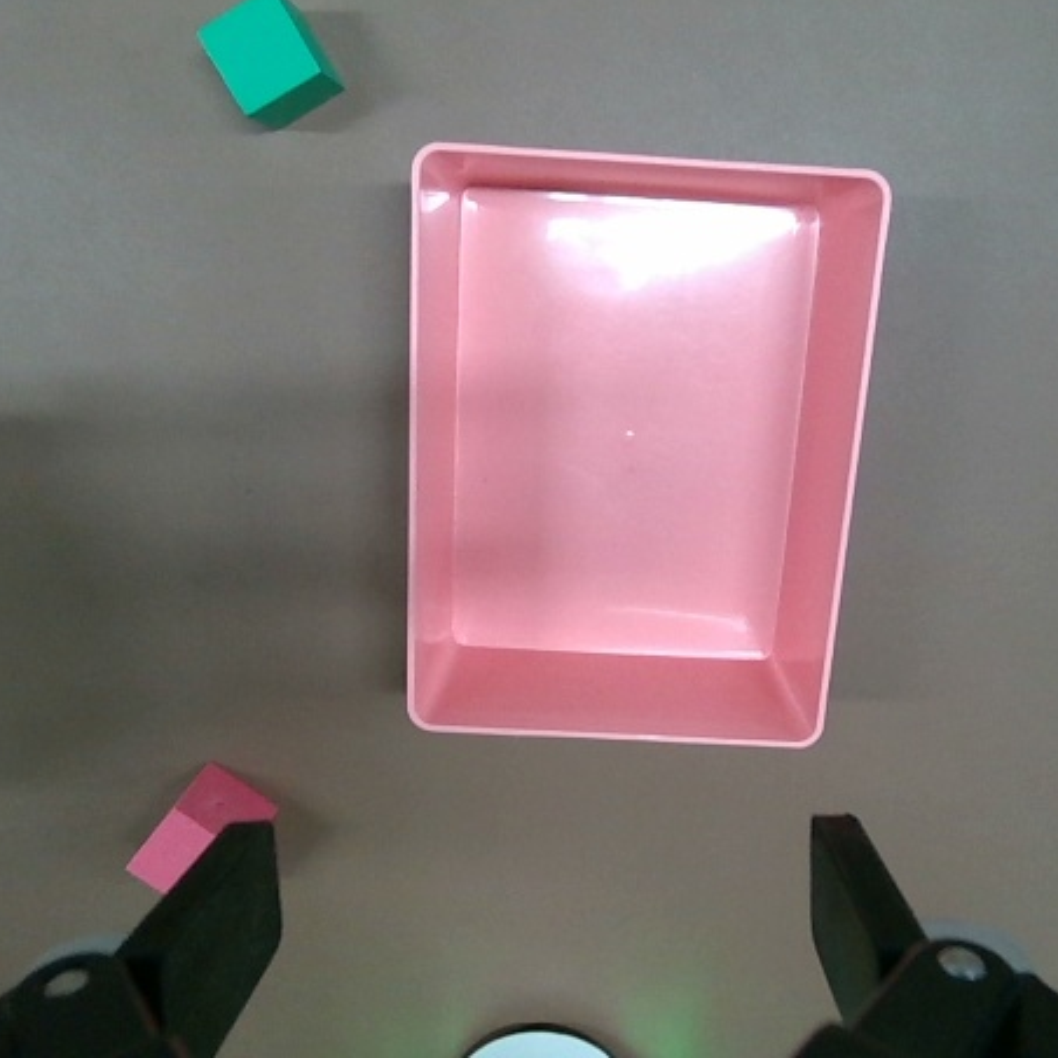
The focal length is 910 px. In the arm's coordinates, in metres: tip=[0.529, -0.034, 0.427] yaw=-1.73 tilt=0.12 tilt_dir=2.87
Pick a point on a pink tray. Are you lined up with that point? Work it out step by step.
Pink tray: pixel (436, 448)
Where the gripper would land: (589, 434)
Gap right in the image ≈ -0.090 m
Gap up in the image ≈ 0.000 m
Image right, in the arm's axes = (cos(yaw), sin(yaw)) = (cos(-1.73), sin(-1.73)) = (-0.159, -0.987)
Image up, in the arm's axes = (-sin(yaw), cos(yaw)) = (0.987, -0.159)
Move = gap right × image right + gap up × image up = -0.090 × (-0.159, -0.987) + 0.000 × (0.987, -0.159) = (0.014, 0.089) m
Goal = tip + move = (0.529, -0.034) + (0.014, 0.089) = (0.543, 0.055) m
Distance to move = √(0.014² + 0.089²) = 0.090 m
Lined up (within 0.02 m)? 0.090 ≥ 0.02, so no
